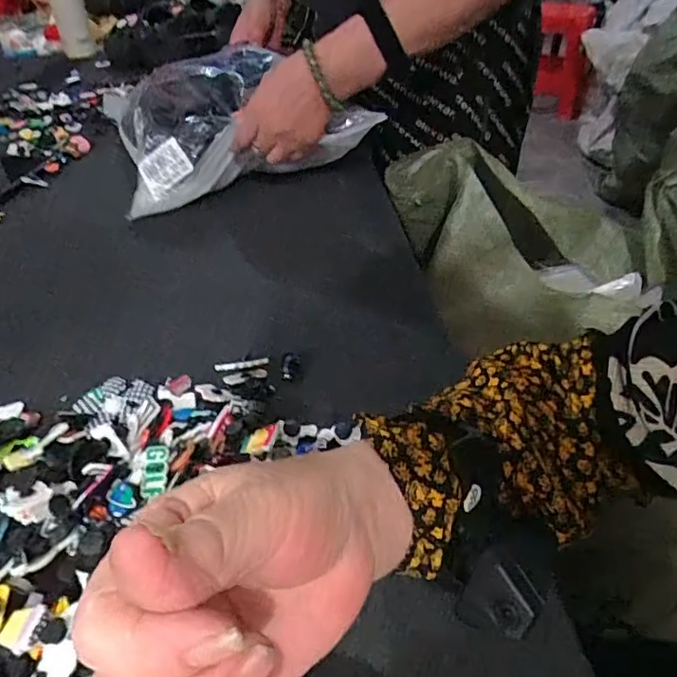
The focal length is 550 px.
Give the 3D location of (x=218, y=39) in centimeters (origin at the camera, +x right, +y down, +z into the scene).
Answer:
(-24.6, -61.2, 108.9)

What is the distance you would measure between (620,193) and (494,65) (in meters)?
1.619

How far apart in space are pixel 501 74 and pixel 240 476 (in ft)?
2.175

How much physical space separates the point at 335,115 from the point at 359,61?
61 mm

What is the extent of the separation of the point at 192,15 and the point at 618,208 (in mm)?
1690

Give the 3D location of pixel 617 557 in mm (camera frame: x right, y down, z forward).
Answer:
(306, 239, 606)

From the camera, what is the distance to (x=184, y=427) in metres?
0.361

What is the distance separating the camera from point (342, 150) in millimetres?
628

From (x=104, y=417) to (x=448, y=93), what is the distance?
21.45 inches

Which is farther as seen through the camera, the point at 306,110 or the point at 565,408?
the point at 306,110

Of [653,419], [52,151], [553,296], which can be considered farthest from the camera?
[52,151]

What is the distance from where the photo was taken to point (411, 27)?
0.622 m

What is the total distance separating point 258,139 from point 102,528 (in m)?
0.435

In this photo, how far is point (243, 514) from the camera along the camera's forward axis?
0.162m

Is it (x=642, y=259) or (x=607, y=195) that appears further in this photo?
(x=607, y=195)

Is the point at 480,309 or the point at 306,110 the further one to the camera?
the point at 480,309

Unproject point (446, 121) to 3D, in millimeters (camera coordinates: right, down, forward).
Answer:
(139, -280, 687)

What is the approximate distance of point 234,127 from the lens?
0.585m

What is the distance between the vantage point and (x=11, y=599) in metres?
0.295

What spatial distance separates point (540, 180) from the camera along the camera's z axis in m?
2.408

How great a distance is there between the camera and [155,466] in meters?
0.326

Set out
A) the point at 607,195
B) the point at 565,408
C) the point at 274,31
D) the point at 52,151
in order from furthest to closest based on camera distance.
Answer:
the point at 607,195 > the point at 274,31 > the point at 52,151 > the point at 565,408

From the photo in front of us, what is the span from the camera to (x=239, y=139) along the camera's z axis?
594mm
